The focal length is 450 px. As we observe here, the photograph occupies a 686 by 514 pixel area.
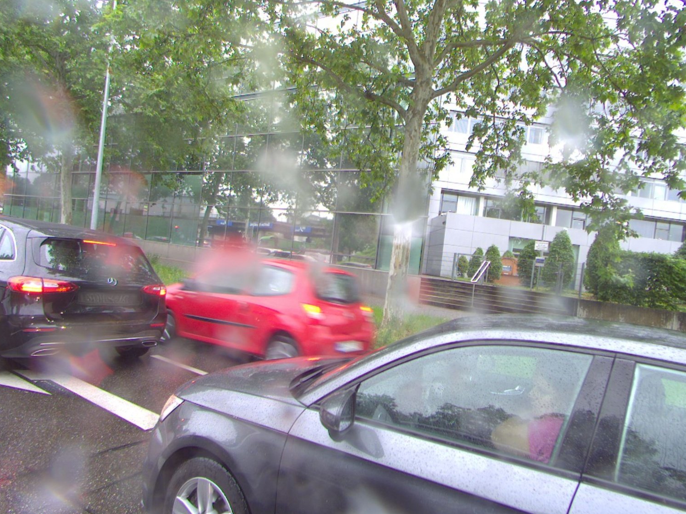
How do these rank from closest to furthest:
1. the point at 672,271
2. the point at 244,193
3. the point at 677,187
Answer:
1. the point at 677,187
2. the point at 672,271
3. the point at 244,193

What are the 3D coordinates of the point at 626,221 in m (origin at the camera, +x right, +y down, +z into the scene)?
(5.46, -0.66, 8.39)

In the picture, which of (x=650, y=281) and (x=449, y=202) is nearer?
(x=650, y=281)

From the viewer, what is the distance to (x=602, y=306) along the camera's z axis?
15.2 meters

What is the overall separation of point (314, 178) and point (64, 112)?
13799mm

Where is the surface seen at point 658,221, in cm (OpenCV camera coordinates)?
(3281, -354, 4518)

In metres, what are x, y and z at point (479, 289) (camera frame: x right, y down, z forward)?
(5.83, 1.33, 18.84)

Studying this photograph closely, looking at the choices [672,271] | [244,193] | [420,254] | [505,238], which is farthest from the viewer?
[244,193]

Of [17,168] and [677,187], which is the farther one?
[17,168]

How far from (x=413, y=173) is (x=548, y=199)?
38.6 m

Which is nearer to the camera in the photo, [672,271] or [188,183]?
[672,271]

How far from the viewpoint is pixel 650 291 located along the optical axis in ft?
47.9

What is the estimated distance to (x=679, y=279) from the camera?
556 inches

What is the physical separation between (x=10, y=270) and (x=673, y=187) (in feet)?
32.7

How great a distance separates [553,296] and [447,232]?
20.1 metres

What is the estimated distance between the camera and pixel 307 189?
1199 inches

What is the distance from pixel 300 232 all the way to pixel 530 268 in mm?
11905

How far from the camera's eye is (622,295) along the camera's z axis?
15.1 m

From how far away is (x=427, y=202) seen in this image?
19184 mm

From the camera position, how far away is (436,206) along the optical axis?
4318cm

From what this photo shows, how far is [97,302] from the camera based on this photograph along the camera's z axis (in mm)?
4898

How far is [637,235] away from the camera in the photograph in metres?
8.49

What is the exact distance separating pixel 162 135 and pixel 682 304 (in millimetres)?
20694
